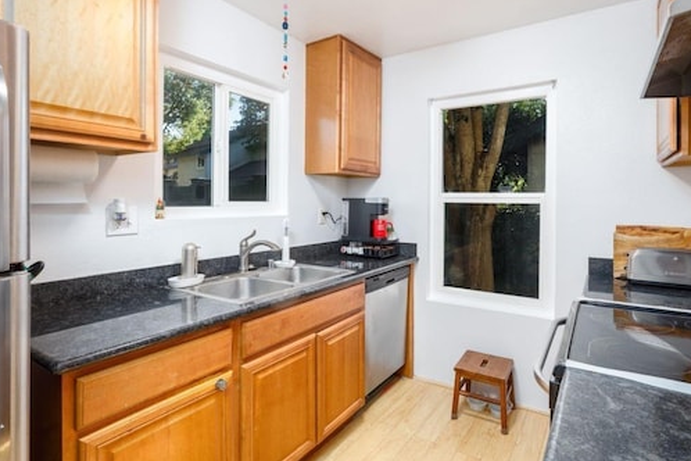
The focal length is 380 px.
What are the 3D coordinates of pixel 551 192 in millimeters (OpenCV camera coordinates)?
(1288, -240, 2295)

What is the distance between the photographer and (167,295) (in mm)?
1723

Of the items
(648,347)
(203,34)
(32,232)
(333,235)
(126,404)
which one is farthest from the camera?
(333,235)

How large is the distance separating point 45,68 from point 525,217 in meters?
2.47

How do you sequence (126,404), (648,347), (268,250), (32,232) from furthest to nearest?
(268,250) > (32,232) > (126,404) > (648,347)

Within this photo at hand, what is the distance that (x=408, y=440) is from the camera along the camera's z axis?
6.99 feet

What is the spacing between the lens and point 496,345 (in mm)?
2482

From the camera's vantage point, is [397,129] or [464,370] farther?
[397,129]

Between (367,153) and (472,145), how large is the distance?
0.75 m

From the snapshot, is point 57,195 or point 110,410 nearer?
point 110,410

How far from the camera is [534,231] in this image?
2408 millimetres

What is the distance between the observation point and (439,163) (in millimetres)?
2730

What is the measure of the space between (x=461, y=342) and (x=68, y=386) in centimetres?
219

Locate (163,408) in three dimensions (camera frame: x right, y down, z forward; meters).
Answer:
(-0.58, 0.56, 1.31)

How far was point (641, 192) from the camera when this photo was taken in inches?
77.2

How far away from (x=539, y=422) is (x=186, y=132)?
258 cm

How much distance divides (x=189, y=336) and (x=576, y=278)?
6.74 feet

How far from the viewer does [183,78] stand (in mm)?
2051

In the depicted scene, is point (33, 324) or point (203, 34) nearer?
point (33, 324)

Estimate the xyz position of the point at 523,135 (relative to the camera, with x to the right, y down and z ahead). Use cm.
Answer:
(117, -62, 240)

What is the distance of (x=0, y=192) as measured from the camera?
2.63ft

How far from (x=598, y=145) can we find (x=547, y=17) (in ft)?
2.67

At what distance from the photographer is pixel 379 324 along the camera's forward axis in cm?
244
